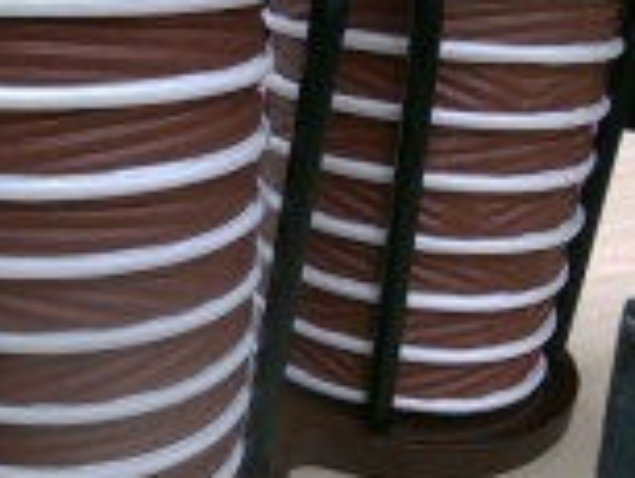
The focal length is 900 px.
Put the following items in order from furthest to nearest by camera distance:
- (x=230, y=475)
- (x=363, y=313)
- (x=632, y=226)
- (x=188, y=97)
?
(x=632, y=226) > (x=363, y=313) > (x=230, y=475) > (x=188, y=97)

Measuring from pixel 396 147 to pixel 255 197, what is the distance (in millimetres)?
41

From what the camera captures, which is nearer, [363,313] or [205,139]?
[205,139]

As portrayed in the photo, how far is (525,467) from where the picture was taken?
237 mm

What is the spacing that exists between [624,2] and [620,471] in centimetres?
14.9

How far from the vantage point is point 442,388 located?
22.4 centimetres

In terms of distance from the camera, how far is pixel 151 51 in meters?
0.140

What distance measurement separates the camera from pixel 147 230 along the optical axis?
150mm

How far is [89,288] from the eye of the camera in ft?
0.490

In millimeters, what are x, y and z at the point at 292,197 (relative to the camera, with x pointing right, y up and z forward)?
(-6, 8, 178)

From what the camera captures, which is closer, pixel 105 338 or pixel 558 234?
pixel 105 338

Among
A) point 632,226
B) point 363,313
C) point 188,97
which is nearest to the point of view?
point 188,97

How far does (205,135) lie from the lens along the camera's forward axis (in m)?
0.153

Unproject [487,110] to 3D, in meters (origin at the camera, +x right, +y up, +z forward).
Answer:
(0.035, 0.027, 0.201)

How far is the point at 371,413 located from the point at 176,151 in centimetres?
9.9

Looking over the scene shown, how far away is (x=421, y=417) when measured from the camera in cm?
22.9

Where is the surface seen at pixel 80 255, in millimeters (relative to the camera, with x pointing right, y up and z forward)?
(-39, -3, 146)

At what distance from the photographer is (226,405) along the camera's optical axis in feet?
0.597

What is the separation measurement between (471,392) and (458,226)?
0.045 m

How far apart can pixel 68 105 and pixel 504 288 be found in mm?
122

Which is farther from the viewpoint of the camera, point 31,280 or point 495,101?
point 495,101

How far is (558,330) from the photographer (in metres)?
0.253

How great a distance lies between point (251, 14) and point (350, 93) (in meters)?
0.051
